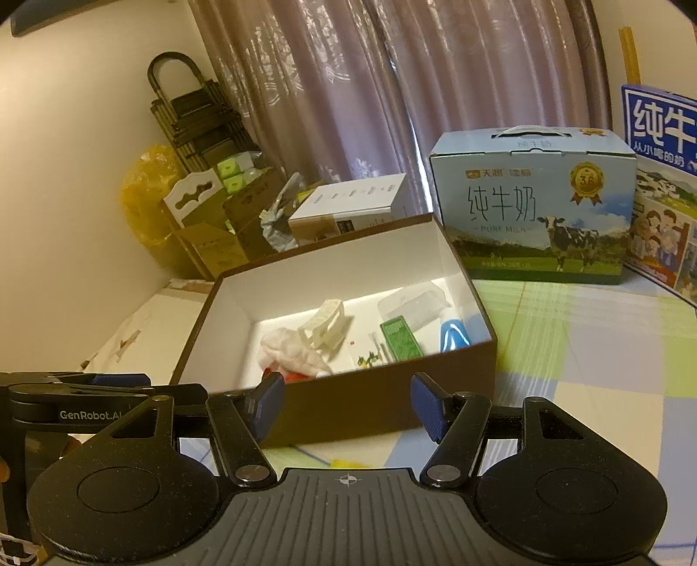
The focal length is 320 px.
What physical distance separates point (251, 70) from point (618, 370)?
1.923 m

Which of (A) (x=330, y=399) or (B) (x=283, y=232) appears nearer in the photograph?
(A) (x=330, y=399)

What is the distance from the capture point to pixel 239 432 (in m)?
0.073

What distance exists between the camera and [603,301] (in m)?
0.351

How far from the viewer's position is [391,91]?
1.140 metres

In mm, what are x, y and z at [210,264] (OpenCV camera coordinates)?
(-579, -156, 1283)

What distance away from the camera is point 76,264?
114.4 cm

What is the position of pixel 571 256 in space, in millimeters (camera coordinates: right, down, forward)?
(306, -62, 369)

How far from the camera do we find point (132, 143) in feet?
4.110

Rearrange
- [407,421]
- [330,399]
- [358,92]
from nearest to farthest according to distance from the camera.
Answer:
[330,399] → [407,421] → [358,92]

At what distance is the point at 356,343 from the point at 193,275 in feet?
4.627

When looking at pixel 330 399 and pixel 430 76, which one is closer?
pixel 330 399

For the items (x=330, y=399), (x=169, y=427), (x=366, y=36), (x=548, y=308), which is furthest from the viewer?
(x=366, y=36)

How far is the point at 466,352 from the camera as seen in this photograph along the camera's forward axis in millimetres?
249

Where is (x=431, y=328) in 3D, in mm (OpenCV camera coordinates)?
(112, 36, 429)

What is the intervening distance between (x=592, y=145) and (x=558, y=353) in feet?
0.854

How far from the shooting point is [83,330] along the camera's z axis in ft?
4.009

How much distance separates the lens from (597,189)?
0.957 ft

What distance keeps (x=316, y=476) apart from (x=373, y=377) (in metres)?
0.215

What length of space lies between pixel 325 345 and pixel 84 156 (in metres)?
1.568

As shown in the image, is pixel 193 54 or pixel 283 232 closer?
pixel 283 232

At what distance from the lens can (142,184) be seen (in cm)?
120.3

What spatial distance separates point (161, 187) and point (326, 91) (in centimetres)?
88.6
